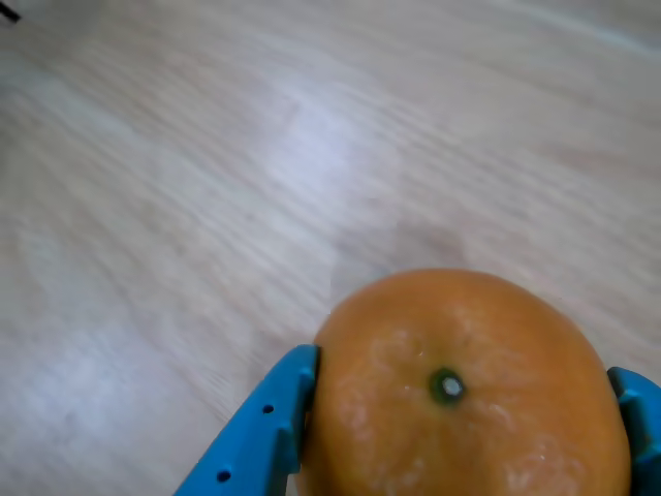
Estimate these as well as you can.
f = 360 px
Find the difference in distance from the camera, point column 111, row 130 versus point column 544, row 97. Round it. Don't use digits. Four centimetres
